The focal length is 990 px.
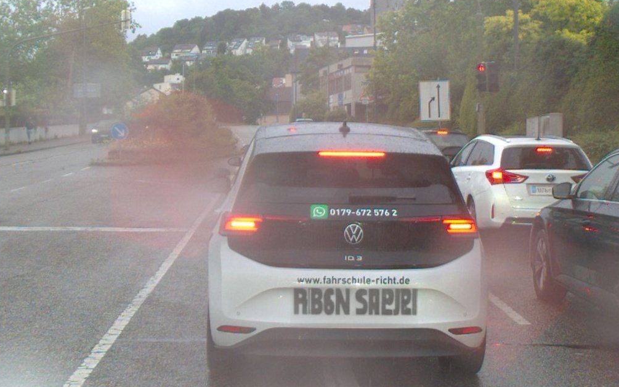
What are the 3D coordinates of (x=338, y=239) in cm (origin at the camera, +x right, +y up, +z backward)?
(17, -25, -578)

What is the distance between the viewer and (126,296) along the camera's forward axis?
9277 mm

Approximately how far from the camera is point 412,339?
581 centimetres

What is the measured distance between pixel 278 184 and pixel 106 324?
8.71 feet

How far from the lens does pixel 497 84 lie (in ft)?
94.9

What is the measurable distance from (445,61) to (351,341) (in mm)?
40680

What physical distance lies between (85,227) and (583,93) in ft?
53.1

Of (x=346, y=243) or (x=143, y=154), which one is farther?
(x=143, y=154)

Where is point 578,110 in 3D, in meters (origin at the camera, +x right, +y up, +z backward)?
(7.36, 2.17, -27.19)

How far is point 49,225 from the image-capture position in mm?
15482

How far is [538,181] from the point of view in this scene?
13.1 m

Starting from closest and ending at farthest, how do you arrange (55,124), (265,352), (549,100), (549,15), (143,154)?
(265,352) < (549,100) < (143,154) < (549,15) < (55,124)

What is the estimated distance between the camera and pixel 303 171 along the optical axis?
5.79 metres

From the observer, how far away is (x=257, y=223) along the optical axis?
19.4ft

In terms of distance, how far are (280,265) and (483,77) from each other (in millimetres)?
24040

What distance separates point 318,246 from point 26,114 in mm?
59190

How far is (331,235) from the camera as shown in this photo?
5803mm

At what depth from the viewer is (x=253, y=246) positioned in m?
5.91

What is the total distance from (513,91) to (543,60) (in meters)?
2.23

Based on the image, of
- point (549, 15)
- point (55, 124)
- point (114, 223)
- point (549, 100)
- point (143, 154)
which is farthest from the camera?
point (55, 124)

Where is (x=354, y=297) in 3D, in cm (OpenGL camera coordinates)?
(26, -56, -572)

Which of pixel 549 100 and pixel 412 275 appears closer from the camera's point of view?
pixel 412 275

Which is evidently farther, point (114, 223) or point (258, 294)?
point (114, 223)
